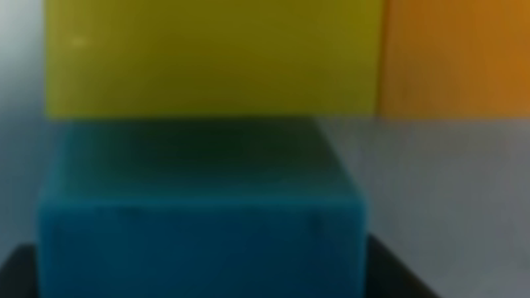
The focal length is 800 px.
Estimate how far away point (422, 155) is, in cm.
13.5
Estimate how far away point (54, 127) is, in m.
0.131
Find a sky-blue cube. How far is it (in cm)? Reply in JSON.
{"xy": [202, 243], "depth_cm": 9.6}
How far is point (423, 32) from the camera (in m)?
0.108
